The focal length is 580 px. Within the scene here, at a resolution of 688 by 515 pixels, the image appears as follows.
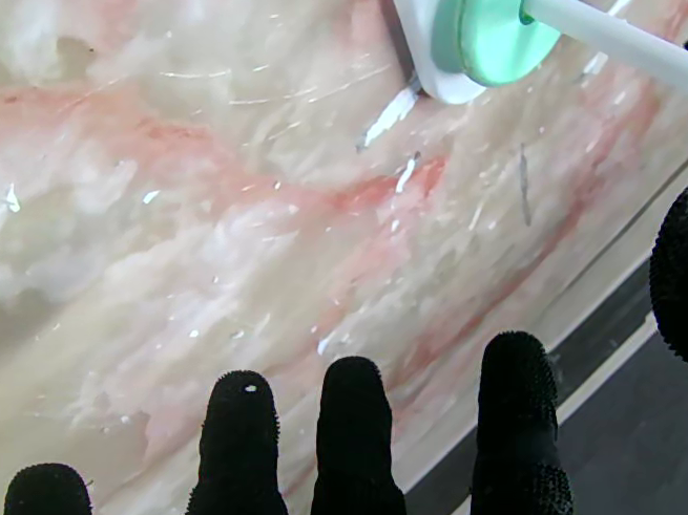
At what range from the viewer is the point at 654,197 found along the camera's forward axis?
60.5 centimetres

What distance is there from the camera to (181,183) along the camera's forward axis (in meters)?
0.179

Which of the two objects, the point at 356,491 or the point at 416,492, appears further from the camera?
the point at 416,492

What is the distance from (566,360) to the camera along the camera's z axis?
1.825 feet

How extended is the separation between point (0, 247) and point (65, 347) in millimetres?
47

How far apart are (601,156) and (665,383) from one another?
0.236 meters

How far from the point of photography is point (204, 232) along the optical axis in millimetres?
199

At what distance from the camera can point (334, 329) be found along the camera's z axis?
0.302 m

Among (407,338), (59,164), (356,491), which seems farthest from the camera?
(407,338)

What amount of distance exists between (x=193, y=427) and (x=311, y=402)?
89 millimetres

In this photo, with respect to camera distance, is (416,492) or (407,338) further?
(416,492)

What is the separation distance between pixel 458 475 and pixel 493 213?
0.311 m

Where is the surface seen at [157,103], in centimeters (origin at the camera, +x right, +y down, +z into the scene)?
(-4.9, -4.0, 15.9)

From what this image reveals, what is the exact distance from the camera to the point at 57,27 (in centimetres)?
13.2

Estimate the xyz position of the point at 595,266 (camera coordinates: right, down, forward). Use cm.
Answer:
(26.5, 1.1, 59.3)

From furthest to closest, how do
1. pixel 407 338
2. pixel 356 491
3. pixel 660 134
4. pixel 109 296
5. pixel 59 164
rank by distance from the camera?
pixel 660 134 > pixel 407 338 > pixel 109 296 > pixel 59 164 > pixel 356 491

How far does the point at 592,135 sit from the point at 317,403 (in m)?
0.251

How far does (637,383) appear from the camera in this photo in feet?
1.698

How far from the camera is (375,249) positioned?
280 millimetres

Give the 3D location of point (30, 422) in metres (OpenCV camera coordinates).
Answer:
(-0.106, 0.056, 0.197)

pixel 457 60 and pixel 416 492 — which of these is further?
pixel 416 492

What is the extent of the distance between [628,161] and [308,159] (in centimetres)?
35.6

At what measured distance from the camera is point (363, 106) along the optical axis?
0.213 metres
